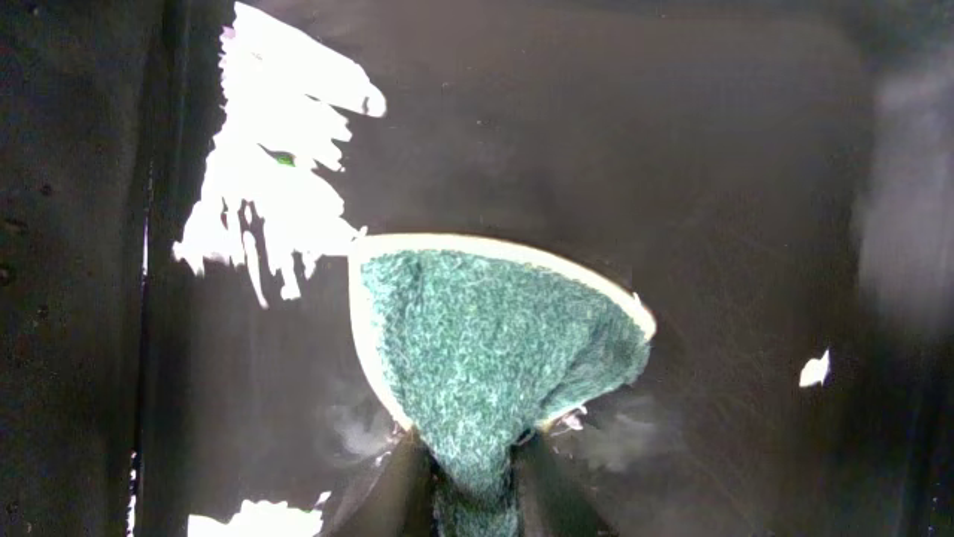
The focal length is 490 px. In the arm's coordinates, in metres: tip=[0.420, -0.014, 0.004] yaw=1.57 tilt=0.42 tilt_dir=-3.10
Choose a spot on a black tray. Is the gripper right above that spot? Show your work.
Black tray: at (686, 149)
Spot straight below the gripper: (472, 440)
Error right in the picture ≈ 0.045 m
Error up in the picture ≈ 0.059 m
Picture right, in the arm's axes = (cos(yaw), sin(yaw)) = (cos(1.57), sin(1.57)) = (0.001, 1.000)
Picture up, in the arm's axes = (-sin(yaw), cos(yaw)) = (-1.000, 0.001)
Move = error right * picture right + error up * picture up = 0.045 * (0.001, 1.000) + 0.059 * (-1.000, 0.001) = (-0.059, 0.045) m
Target = tip + move = (0.420, -0.014) + (-0.059, 0.045) = (0.361, 0.031) m
Distance to move = sqrt((-0.059)^2 + 0.045^2) = 0.074 m
Lined up (within 0.02 m)? 0.074 >= 0.02, so no
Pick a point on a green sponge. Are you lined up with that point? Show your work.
Green sponge: at (492, 336)
Spot straight below the gripper: (472, 440)
Error right in the picture ≈ 0.004 m
Error up in the picture ≈ 0.022 m
Picture right, in the arm's axes = (cos(yaw), sin(yaw)) = (cos(1.57), sin(1.57)) = (0.001, 1.000)
Picture up, in the arm's axes = (-sin(yaw), cos(yaw)) = (-1.000, 0.001)
Move = error right * picture right + error up * picture up = 0.004 * (0.001, 1.000) + 0.022 * (-1.000, 0.001) = (-0.022, 0.004) m
Target = tip + move = (0.420, -0.014) + (-0.022, 0.004) = (0.398, -0.010) m
Distance to move = sqrt((-0.022)^2 + 0.004^2) = 0.022 m
Lined up (within 0.02 m)? 0.022 >= 0.02, so no
